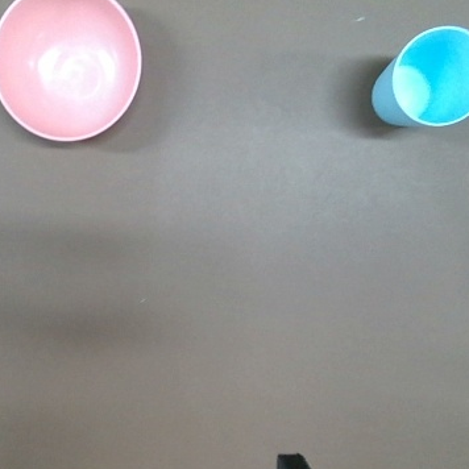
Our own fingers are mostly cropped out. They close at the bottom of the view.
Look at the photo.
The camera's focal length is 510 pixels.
> Is the separation between the pink bowl at <67, 53> and the tool tip below 30 centimeters?
1: Yes 2: No
2
